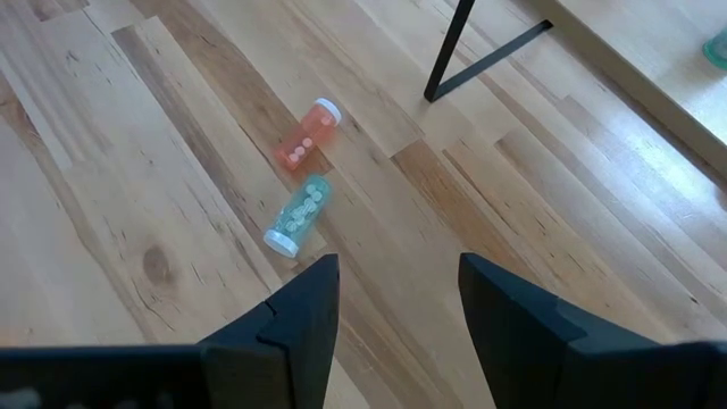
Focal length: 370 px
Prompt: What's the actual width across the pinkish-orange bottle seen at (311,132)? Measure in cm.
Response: Approx. 2.4 centimeters.

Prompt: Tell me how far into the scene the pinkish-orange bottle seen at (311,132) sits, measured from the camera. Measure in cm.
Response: Approx. 31.5 centimeters.

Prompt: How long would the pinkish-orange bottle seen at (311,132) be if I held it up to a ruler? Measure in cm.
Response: Approx. 6.5 centimeters.

